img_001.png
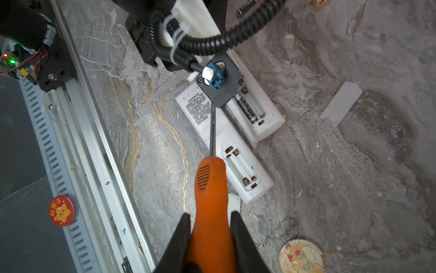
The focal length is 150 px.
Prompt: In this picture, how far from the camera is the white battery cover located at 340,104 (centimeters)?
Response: About 21.2 cm.

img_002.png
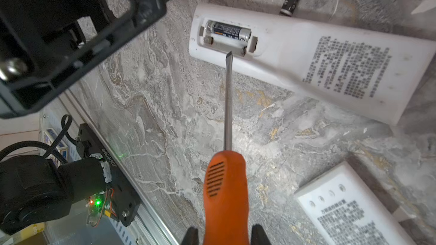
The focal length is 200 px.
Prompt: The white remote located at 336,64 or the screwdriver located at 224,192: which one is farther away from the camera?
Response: The white remote.

